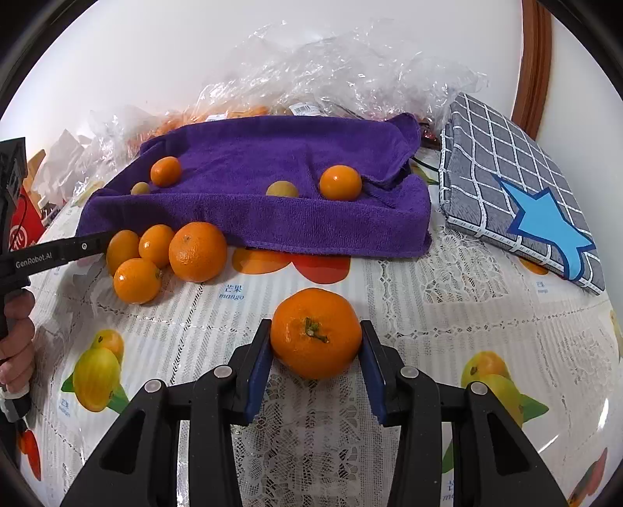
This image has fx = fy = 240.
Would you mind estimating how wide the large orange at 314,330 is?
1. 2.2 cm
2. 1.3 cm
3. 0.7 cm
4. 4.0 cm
4. 4.0 cm
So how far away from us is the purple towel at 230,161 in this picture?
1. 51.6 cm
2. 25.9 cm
2. 25.9 cm
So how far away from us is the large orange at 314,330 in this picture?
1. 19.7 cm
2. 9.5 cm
2. 9.5 cm
